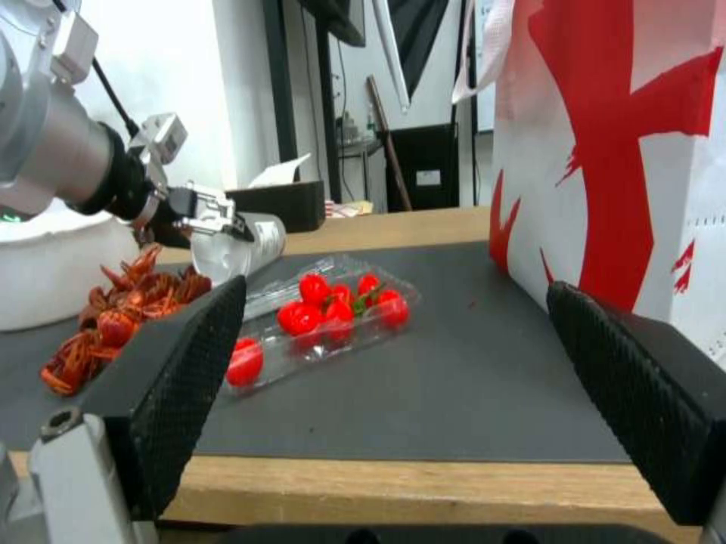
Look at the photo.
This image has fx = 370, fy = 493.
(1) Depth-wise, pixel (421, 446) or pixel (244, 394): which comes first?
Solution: pixel (421, 446)
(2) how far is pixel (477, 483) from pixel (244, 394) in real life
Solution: 194mm
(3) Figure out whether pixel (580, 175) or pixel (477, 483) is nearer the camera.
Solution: pixel (477, 483)
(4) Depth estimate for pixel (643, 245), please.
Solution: 214mm
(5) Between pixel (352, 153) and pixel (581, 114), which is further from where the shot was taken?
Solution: pixel (352, 153)
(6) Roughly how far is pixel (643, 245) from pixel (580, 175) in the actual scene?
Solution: 64mm
